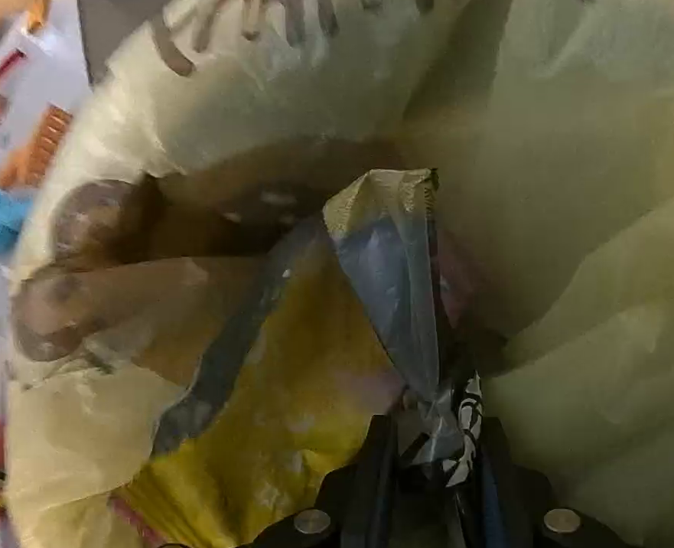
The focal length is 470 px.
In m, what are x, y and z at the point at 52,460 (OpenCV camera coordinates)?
(-0.070, 0.041, 0.091)

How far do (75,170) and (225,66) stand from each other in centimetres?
4.6

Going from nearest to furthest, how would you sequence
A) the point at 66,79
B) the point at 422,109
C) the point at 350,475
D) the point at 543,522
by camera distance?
the point at 543,522
the point at 350,475
the point at 422,109
the point at 66,79

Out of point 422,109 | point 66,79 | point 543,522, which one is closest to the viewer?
point 543,522

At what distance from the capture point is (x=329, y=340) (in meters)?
0.110

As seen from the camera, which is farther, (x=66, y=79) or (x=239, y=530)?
(x=66, y=79)

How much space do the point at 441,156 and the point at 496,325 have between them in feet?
0.157

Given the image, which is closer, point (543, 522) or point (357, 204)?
point (543, 522)

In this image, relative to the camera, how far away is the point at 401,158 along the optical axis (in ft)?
0.424

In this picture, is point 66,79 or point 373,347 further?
point 66,79

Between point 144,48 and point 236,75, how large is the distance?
0.026 meters

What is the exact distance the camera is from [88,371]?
10.1 cm

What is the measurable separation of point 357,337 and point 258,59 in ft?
0.233

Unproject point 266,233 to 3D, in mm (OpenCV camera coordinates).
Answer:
(-21, -12, 140)

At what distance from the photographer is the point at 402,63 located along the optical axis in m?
0.107

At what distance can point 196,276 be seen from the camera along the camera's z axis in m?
0.125

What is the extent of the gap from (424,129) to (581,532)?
0.103 meters

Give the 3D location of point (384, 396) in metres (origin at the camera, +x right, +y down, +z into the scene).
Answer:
(0.010, 0.028, 0.104)

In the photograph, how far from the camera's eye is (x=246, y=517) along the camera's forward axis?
0.308 ft

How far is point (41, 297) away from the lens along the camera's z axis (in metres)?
0.105

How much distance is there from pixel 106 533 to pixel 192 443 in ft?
0.103

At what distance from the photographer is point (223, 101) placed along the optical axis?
0.109 metres

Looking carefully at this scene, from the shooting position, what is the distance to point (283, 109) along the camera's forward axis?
0.114 meters
